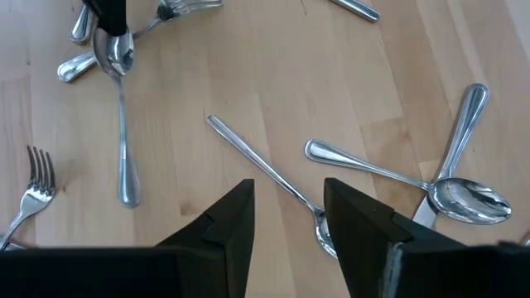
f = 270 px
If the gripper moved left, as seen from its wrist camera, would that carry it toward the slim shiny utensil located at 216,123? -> yes
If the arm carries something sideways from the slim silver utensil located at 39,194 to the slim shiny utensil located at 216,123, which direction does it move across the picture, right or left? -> right
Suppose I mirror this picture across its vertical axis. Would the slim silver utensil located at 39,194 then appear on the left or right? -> right
